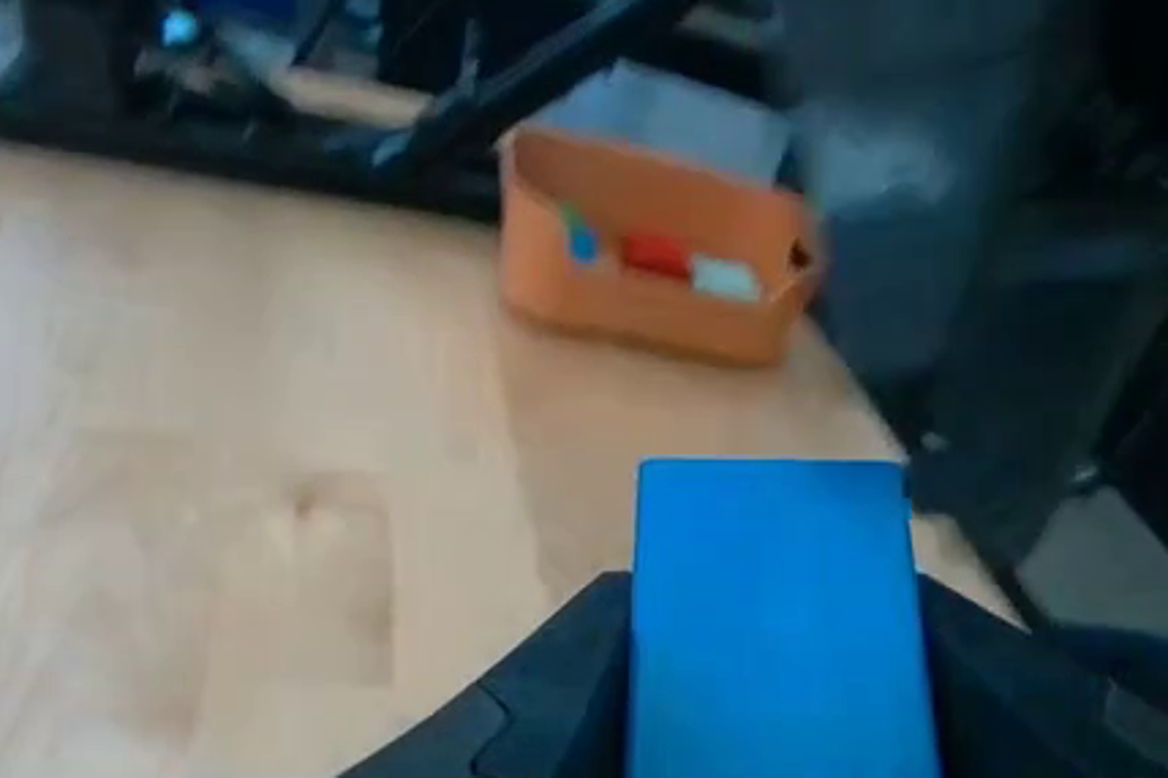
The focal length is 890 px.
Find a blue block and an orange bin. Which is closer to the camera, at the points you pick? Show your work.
Blue block: at (777, 646), depth ≈ 8.8 cm
Orange bin: at (633, 191), depth ≈ 46.5 cm
Depths: 8.8 < 46.5
Closer: blue block
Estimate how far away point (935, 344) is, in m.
0.09
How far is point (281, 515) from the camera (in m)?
0.27
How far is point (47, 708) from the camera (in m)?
0.20
